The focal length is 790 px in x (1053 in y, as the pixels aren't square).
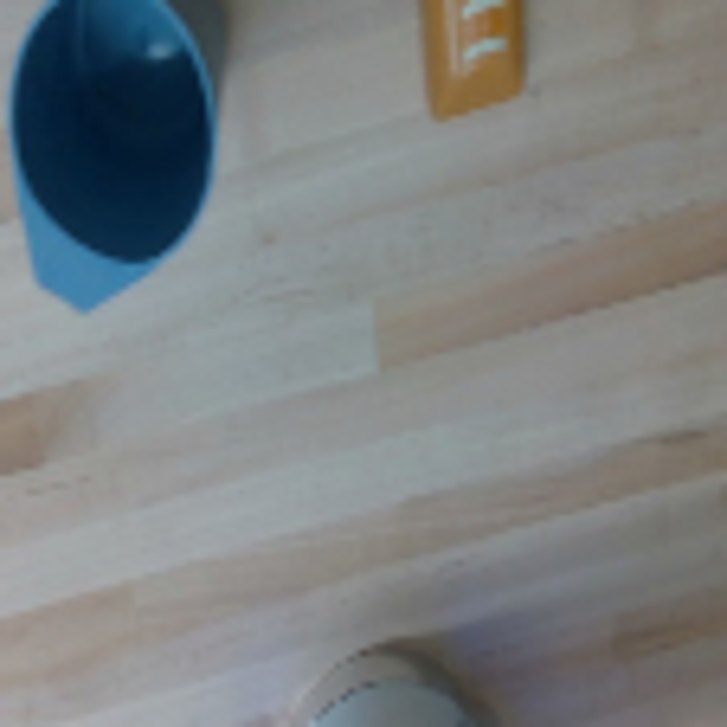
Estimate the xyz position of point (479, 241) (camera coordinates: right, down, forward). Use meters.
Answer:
(0.065, -0.052, 0.446)

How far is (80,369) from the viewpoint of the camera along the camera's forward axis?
44.5cm

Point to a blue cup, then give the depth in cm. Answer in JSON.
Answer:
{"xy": [112, 131], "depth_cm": 40.1}

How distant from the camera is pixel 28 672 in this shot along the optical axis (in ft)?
1.690

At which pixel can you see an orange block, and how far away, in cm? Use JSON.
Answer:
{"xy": [479, 16], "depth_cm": 37.9}

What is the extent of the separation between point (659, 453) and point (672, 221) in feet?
0.388

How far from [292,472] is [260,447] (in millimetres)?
24

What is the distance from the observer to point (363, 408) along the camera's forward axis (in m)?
0.476

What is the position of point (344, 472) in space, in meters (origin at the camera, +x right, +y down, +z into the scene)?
(-0.012, 0.051, 0.490)

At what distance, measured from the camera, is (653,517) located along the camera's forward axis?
20.85 inches

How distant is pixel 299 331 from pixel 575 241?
16.2 cm

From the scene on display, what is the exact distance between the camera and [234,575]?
50.8 cm

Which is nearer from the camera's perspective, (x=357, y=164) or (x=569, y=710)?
(x=357, y=164)

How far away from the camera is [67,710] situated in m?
0.530

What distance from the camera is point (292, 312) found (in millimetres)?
448

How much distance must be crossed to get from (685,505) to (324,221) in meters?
0.282

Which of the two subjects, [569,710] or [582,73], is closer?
[582,73]

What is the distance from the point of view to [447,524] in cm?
51.3
